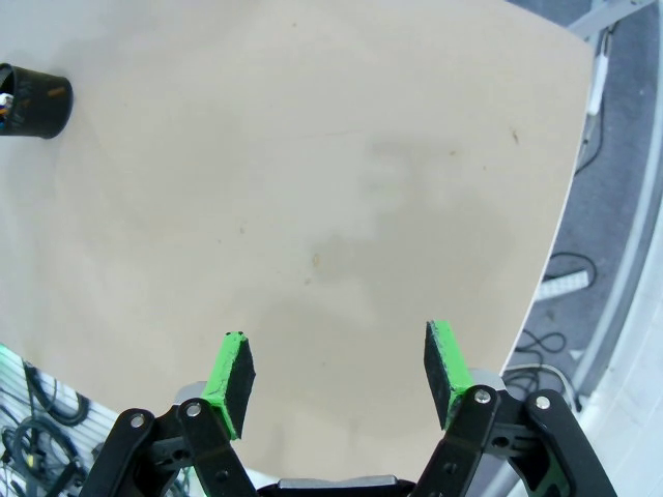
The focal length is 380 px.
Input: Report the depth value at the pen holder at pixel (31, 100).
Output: ~276 mm
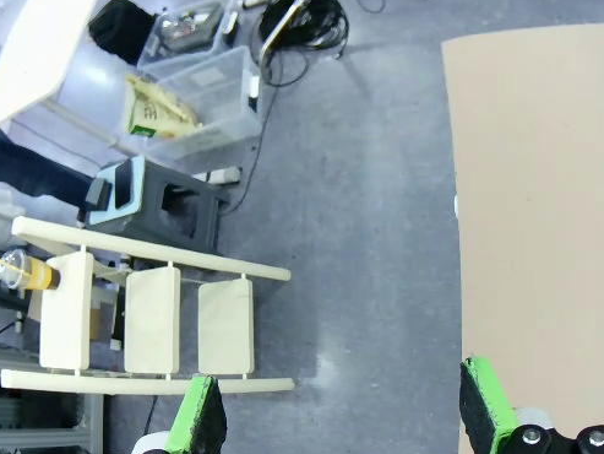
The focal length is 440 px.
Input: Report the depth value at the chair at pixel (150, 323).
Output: ~1238 mm
